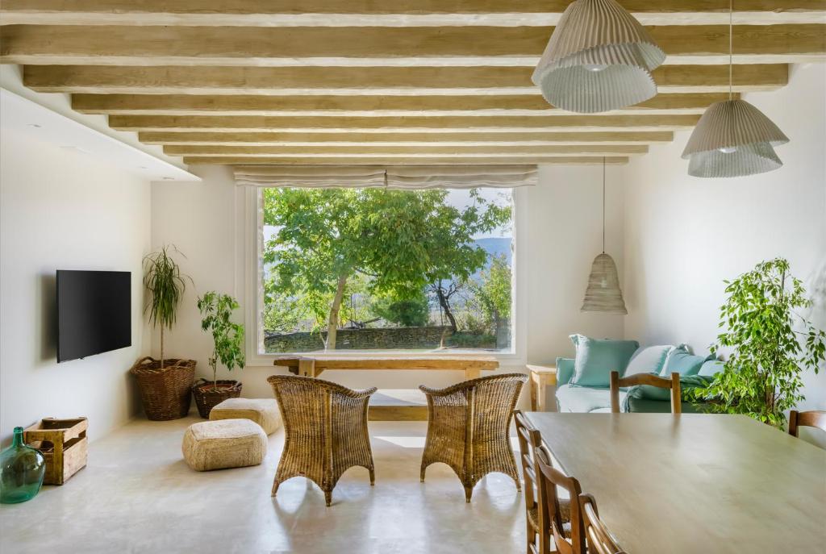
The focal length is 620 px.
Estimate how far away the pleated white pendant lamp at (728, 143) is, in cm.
218.0
